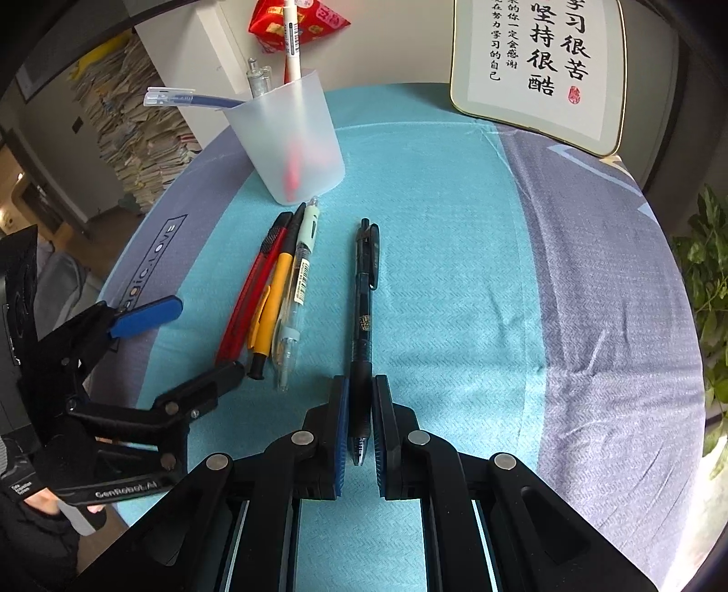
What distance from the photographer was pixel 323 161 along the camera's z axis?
188 millimetres

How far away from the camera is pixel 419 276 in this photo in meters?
0.154

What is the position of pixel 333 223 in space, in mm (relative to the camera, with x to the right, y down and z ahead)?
(-20, -61, 188)

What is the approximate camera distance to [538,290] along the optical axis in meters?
0.133

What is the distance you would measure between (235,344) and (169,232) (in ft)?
0.655

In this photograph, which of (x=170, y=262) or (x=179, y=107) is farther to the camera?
(x=179, y=107)

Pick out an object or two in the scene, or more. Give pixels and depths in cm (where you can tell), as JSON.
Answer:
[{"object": "framed calligraphy board", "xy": [542, 68]}, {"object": "counter", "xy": [455, 228], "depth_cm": 16.5}, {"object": "red utility knife", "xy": [248, 296], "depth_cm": 16.4}, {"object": "orange pen", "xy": [273, 301], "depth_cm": 15.7}, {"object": "frosted cup", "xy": [291, 146], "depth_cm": 16.4}, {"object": "clear pen", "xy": [298, 278]}]

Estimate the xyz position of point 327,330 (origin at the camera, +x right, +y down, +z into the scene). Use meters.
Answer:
(-0.018, 0.011, 0.149)

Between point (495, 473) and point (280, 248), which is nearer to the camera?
point (495, 473)

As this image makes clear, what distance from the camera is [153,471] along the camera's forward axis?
0.245 feet

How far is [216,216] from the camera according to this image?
23.2 centimetres

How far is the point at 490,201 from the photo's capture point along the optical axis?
0.171 metres

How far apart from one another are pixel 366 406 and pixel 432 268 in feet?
0.278

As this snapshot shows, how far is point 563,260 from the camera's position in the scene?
0.455 feet

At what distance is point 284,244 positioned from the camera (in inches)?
6.92

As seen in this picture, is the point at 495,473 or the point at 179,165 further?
the point at 179,165

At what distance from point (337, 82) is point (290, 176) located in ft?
1.763

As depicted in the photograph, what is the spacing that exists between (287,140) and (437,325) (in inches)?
5.99
